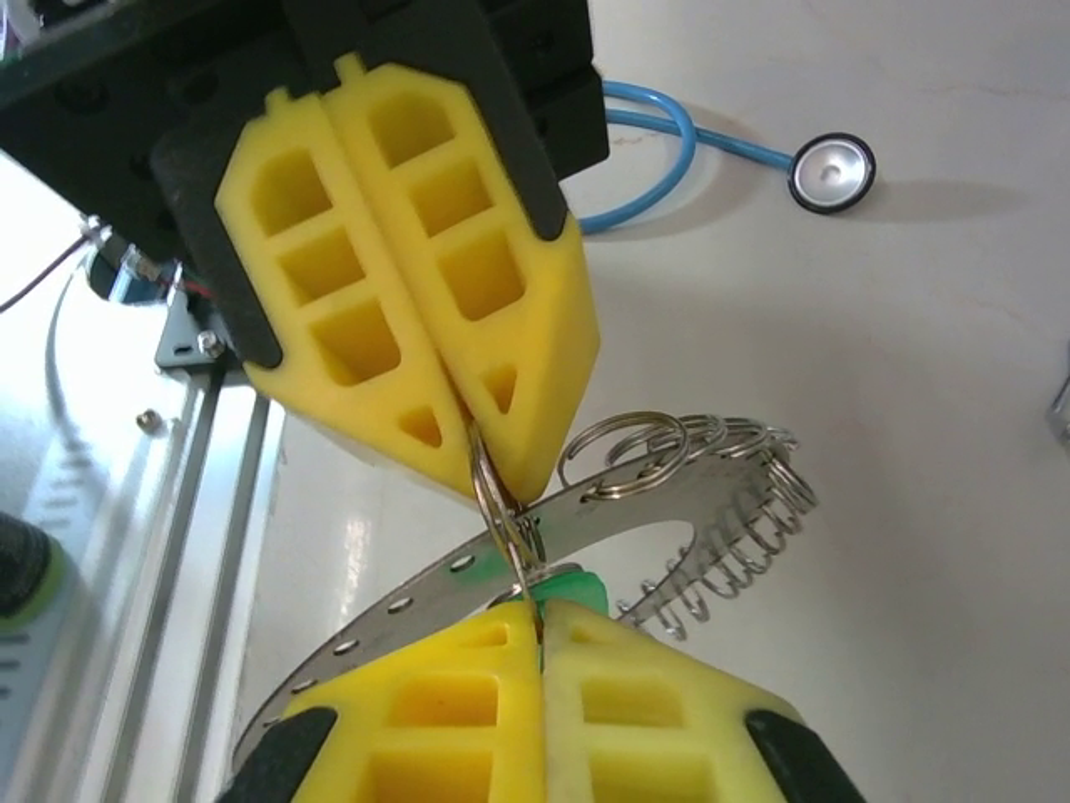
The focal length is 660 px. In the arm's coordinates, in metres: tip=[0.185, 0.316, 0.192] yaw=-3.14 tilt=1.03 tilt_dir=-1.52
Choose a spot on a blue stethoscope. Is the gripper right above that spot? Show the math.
Blue stethoscope: at (830, 171)
Spot straight below the gripper: (574, 746)
Offset right in the picture ≈ 0.151 m
Offset up in the picture ≈ 0.289 m
Picture right, in the arm's axes = (cos(yaw), sin(yaw)) = (cos(-3.14), sin(-3.14)) = (-1.000, -0.002)
Picture up, in the arm's axes = (-sin(yaw), cos(yaw)) = (0.002, -1.000)
Move = offset right · picture right + offset up · picture up = 0.151 · (-1.000, -0.002) + 0.289 · (0.002, -1.000) = (-0.150, -0.289) m
New position = tip + move = (0.185, 0.316) + (-0.150, -0.289) = (0.035, 0.027) m
Distance to move = √((-0.150)² + (-0.289)²) = 0.326 m
Lined up (within 0.02 m)? 0.326 ≥ 0.02, so no
